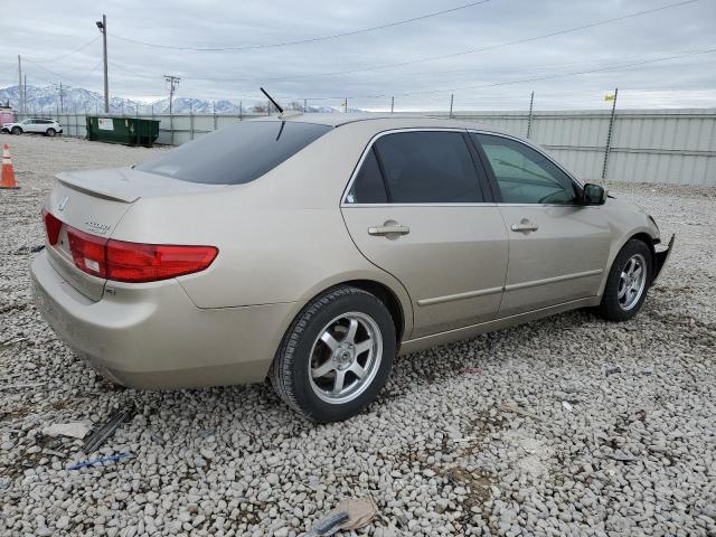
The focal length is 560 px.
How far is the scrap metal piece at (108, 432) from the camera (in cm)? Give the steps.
Endpoints: (83, 452), (132, 405)
Real size ≈ 33.6 cm
Size in pixels = sqrt((132 - 83)^2 + (452 - 405)^2) = 68 px
Distance from the camera = focal length * real size / size in pixels = 560 * 33.6 / 68 = 276.7 cm
